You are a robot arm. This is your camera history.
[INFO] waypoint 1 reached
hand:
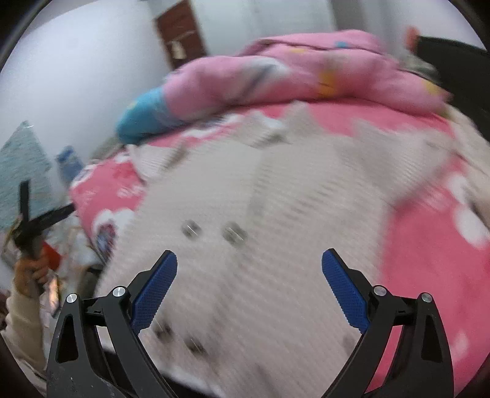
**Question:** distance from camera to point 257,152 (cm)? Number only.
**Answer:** 39.7

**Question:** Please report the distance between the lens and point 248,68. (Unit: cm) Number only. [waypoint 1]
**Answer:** 57.9

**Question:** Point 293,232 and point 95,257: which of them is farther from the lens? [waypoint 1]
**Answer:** point 95,257

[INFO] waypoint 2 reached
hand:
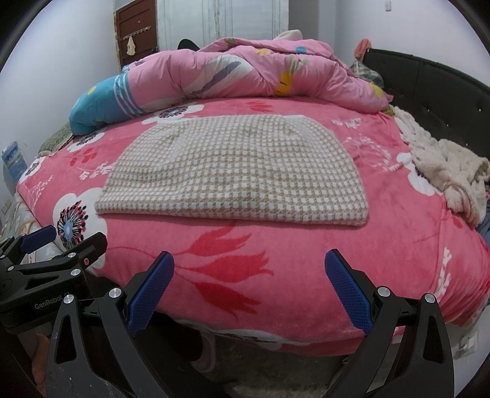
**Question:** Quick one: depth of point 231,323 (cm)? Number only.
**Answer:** 19.4

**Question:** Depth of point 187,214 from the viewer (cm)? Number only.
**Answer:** 25.4

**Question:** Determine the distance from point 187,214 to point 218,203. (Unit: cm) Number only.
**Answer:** 4.9

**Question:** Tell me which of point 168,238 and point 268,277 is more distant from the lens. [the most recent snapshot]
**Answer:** point 168,238

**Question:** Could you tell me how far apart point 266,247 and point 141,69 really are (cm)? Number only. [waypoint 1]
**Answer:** 289.3

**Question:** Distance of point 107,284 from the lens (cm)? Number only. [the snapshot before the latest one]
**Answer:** 25.0

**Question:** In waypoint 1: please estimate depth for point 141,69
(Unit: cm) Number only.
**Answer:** 181.1

